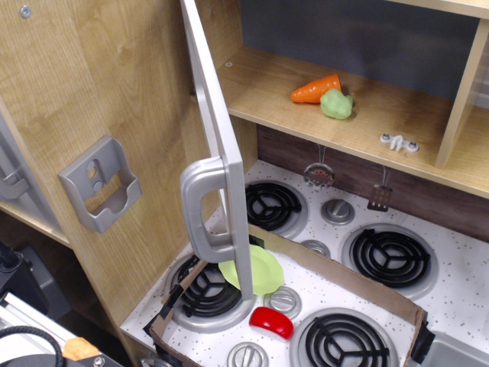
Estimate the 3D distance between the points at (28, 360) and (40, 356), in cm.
0.7
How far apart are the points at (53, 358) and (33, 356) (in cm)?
1.3
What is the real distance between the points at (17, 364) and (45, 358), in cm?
1.7
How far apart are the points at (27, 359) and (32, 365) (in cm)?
0.6
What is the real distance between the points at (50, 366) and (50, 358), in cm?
0.5
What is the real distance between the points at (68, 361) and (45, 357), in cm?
1.5
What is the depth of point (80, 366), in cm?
27.6
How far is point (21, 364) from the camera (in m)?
0.279
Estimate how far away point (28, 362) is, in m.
0.280
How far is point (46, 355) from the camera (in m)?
0.282
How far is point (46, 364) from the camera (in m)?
0.278
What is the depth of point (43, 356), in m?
0.282
